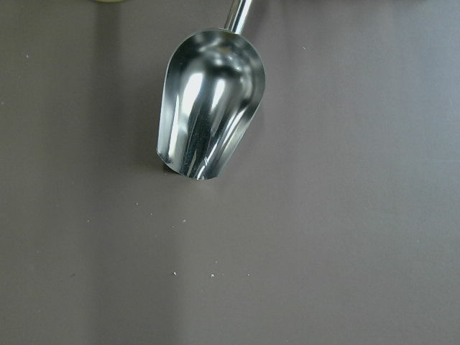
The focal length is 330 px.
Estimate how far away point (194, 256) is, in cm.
34.9
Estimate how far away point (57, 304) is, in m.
0.346
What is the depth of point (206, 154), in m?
0.335
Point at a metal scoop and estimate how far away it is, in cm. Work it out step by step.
Location: (208, 115)
Edge pixels: (202, 179), (221, 28)
Apparent span = √((221 - 202)² + (179 - 28)²) = 152 px
Physical span ≈ 14.6 cm
Distance from the camera = focal length · physical span / apparent span = 330 · 14.6 / 152 = 31.7 cm
